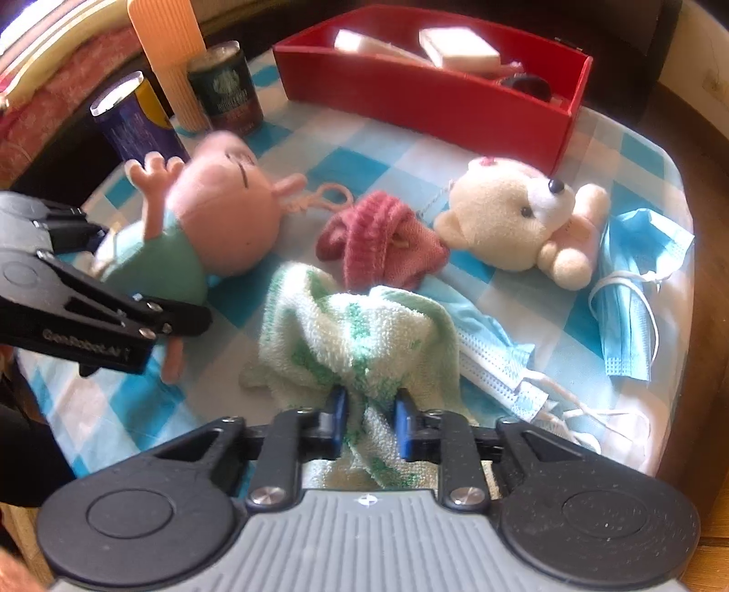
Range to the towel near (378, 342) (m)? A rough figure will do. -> 0.13m
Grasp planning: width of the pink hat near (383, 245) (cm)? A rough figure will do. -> 5cm
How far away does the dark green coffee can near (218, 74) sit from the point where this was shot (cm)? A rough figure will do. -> 21cm
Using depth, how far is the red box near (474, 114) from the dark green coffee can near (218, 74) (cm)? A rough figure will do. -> 21cm
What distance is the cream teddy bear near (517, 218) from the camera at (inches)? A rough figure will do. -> 7in
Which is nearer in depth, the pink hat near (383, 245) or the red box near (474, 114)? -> the pink hat
